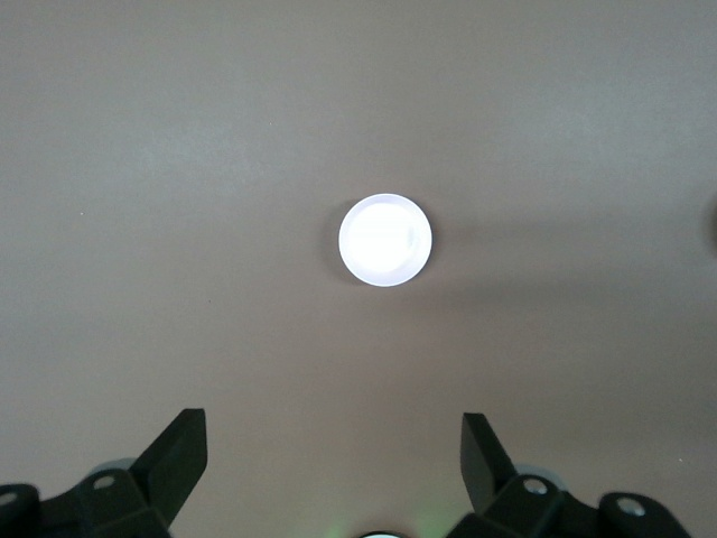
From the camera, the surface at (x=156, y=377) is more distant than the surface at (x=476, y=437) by 49.6 centimeters.
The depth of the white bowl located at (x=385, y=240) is 59.3 centimeters.
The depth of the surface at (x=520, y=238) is 60.2 centimeters.
